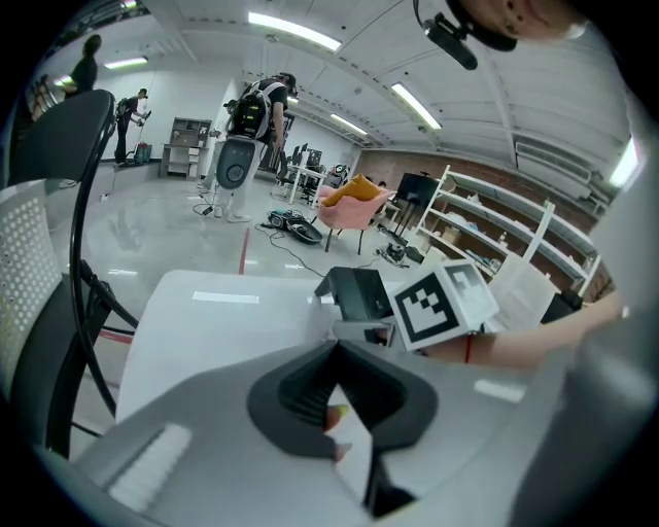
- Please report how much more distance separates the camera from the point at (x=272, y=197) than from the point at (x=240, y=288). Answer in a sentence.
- Compared with the point at (x=240, y=288), the point at (x=272, y=197) is farther from the lens by 8.7 ft.
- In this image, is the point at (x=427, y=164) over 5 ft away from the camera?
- Yes.
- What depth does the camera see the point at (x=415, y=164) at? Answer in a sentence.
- The distance between the lens and the point at (x=415, y=164) is 12.0 ft.
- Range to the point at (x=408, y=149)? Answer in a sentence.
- Along the camera's viewing axis, the point at (x=408, y=149) is 12.2 ft out.
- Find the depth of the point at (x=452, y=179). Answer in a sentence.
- Seen from the camera, the point at (x=452, y=179) lies at a depth of 8.5 ft.
